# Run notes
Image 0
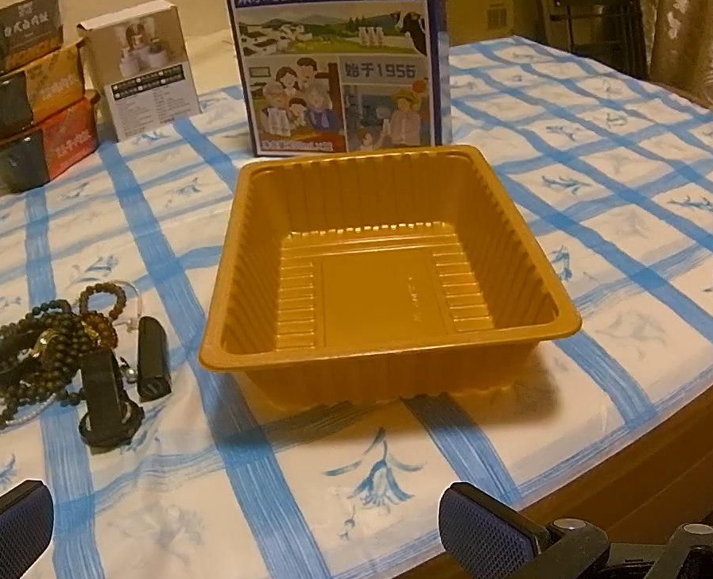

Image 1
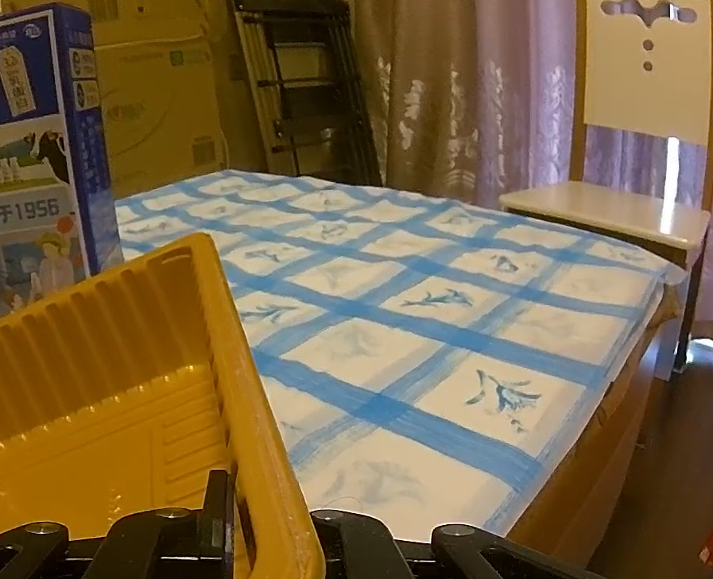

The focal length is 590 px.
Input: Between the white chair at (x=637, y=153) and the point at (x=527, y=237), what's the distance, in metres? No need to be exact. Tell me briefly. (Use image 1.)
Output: It's about 0.91 m.
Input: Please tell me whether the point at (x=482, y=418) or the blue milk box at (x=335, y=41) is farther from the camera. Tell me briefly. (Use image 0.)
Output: That's the blue milk box at (x=335, y=41).
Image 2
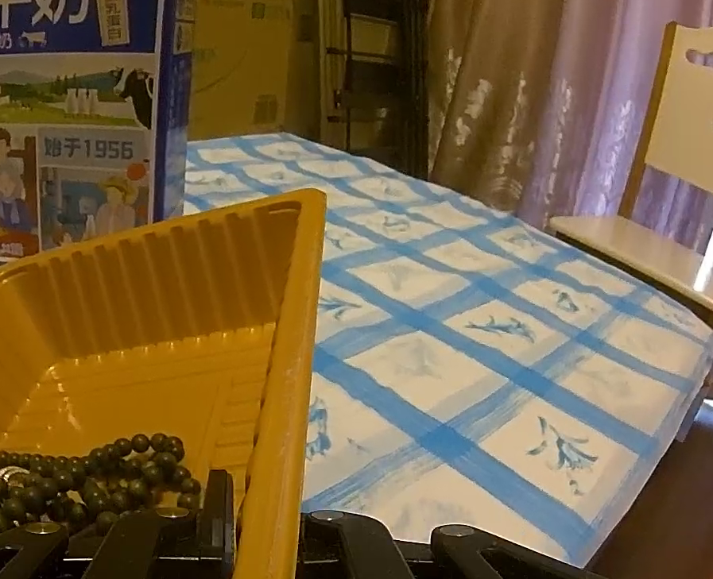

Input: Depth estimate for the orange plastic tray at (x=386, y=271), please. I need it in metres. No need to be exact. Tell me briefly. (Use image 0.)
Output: 0.48 m or so.
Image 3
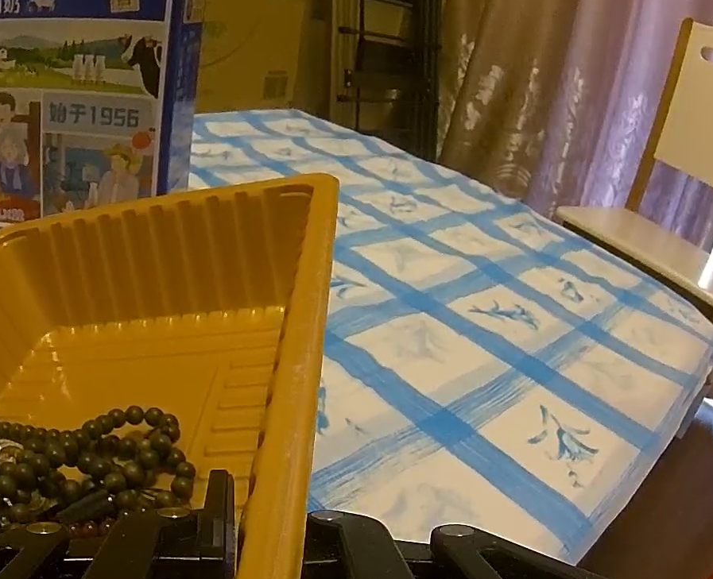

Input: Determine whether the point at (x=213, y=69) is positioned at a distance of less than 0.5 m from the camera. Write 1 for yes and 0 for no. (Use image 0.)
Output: 0
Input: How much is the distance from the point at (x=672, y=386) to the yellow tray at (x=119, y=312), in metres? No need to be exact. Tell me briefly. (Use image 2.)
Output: That's roughly 0.43 m.
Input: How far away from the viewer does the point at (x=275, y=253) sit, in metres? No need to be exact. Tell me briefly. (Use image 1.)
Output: 0.64 m or so.
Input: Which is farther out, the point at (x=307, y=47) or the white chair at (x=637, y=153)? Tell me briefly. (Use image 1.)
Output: That would be the point at (x=307, y=47).
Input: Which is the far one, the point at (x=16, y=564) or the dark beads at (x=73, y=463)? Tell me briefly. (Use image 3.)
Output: The dark beads at (x=73, y=463), it's more distant.
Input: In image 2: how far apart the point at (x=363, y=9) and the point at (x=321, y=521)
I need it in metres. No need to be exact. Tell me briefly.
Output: My estimate is 1.71 m.
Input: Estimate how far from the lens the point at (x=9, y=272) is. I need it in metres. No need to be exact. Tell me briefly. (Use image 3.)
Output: 0.31 m or so.
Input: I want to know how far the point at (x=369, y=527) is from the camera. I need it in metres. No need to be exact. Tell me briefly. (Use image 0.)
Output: 0.29 m or so.
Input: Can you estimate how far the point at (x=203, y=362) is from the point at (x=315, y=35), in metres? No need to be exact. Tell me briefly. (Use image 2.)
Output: About 1.39 m.
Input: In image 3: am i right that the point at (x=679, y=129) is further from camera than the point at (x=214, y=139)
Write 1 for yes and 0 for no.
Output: 1
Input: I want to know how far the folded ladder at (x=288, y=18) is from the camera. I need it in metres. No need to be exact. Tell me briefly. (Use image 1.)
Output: Estimated at 1.63 m.
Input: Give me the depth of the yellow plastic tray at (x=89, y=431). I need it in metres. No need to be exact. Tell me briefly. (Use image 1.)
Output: Approximately 0.28 m.
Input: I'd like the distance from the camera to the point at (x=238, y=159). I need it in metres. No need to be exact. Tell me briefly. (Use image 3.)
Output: It's about 0.73 m away.
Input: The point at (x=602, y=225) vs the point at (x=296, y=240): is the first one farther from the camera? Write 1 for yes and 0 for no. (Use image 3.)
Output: 1
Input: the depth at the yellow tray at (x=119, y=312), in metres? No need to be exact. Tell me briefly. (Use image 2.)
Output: 0.32 m or so.
